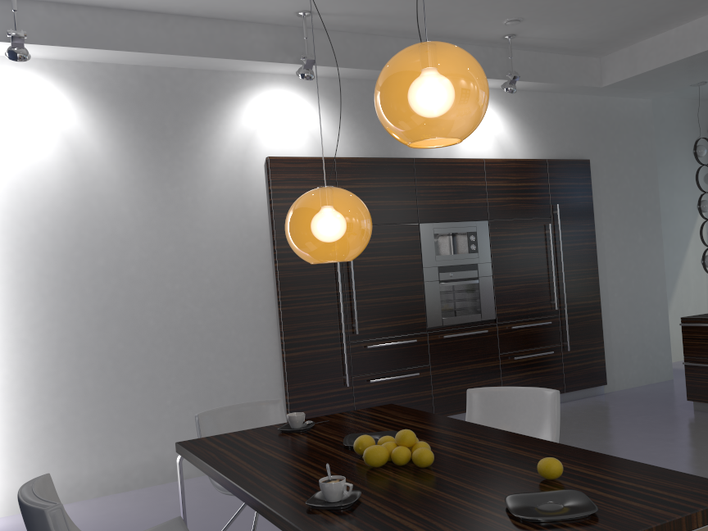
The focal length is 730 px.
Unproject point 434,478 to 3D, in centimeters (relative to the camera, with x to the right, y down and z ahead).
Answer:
(26, 70, 235)

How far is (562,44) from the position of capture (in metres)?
6.89

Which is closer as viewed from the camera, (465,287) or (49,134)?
(49,134)

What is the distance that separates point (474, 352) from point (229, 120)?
3.08 metres

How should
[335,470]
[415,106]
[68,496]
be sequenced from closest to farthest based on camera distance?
[415,106] → [335,470] → [68,496]

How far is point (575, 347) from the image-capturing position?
292 inches

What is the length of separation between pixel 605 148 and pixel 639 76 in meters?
0.94

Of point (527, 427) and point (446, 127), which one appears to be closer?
point (446, 127)

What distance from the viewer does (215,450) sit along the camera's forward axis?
3044mm

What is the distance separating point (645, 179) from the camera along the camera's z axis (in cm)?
810

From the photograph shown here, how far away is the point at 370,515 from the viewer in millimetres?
2048

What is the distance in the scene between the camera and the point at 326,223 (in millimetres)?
2821

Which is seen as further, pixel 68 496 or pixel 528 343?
pixel 528 343

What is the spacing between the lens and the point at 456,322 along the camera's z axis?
677 cm

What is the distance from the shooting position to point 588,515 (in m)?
1.88

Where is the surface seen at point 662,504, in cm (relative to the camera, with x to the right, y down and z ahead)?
(83, 64, 192)

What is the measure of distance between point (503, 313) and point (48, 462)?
416 centimetres

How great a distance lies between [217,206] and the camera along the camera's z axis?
19.2ft

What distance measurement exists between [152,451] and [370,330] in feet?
6.71

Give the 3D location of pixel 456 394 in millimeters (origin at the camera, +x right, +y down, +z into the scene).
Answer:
(952, 1204, 6729)

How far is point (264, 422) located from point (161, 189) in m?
2.37

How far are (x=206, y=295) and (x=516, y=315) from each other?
3.08 m

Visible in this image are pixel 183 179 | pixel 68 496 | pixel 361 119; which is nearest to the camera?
pixel 68 496
